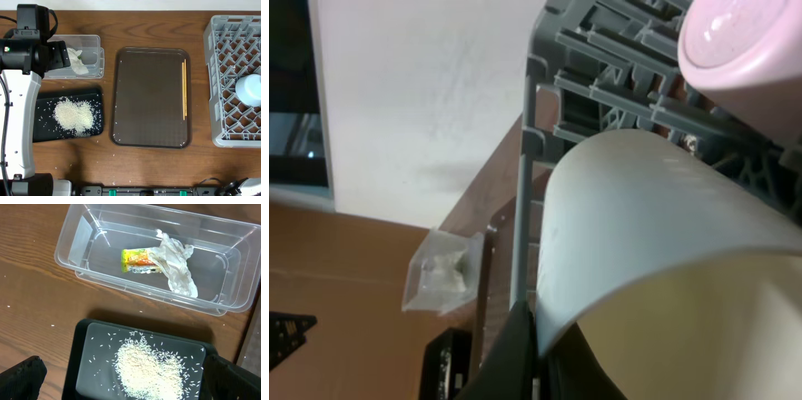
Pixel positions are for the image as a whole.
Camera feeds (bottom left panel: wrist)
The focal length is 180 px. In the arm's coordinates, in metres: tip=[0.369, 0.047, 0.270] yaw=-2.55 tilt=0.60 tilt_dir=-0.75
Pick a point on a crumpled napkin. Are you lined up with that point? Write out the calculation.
Crumpled napkin: pixel (177, 269)
Where the gripper would land if lowered straight down: (142, 334)
Offset right in the image ≈ 0.068 m
Offset up in the image ≈ 0.122 m
Image right, in the arm's axes = (cos(yaw), sin(yaw)) = (cos(-2.55), sin(-2.55)) = (-0.830, -0.558)
Image up, in the arm's axes = (-sin(yaw), cos(yaw)) = (0.558, -0.830)
Move = offset right × image right + offset up × image up = 0.068 × (-0.830, -0.558) + 0.122 × (0.558, -0.830) = (0.012, -0.139) m
Target = tip + move = (0.369, 0.047) + (0.012, -0.139) = (0.381, -0.092) m
Distance to move = √(0.012² + (-0.139)²) = 0.140 m
Lined up (within 0.02 m)? 0.140 ≥ 0.02, so no
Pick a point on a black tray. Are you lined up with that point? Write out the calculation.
Black tray: pixel (83, 361)
Where the gripper would land if lowered straight down: (142, 334)
Offset right in the image ≈ -0.129 m
Offset up in the image ≈ -0.061 m
Image right, in the arm's axes = (cos(yaw), sin(yaw)) = (cos(-2.55), sin(-2.55)) = (-0.830, -0.558)
Image up, in the arm's axes = (-sin(yaw), cos(yaw)) = (0.558, -0.830)
Move = offset right × image right + offset up × image up = -0.129 × (-0.830, -0.558) + (-0.061) × (0.558, -0.830) = (0.073, 0.123) m
Target = tip + move = (0.369, 0.047) + (0.073, 0.123) = (0.442, 0.170) m
Distance to move = √(0.073² + 0.123²) = 0.143 m
Lined up (within 0.02 m)? 0.143 ≥ 0.02, so no
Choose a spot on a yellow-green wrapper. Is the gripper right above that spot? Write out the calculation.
Yellow-green wrapper: pixel (140, 261)
Where the gripper would land if lowered straight down: (142, 334)
Offset right in the image ≈ -0.001 m
Offset up in the image ≈ 0.146 m
Image right, in the arm's axes = (cos(yaw), sin(yaw)) = (cos(-2.55), sin(-2.55)) = (-0.830, -0.558)
Image up, in the arm's axes = (-sin(yaw), cos(yaw)) = (0.558, -0.830)
Move = offset right × image right + offset up × image up = -0.001 × (-0.830, -0.558) + 0.146 × (0.558, -0.830) = (0.082, -0.121) m
Target = tip + move = (0.369, 0.047) + (0.082, -0.121) = (0.451, -0.074) m
Distance to move = √(0.082² + (-0.121)²) = 0.146 m
Lined up (within 0.02 m)? 0.146 ≥ 0.02, so no
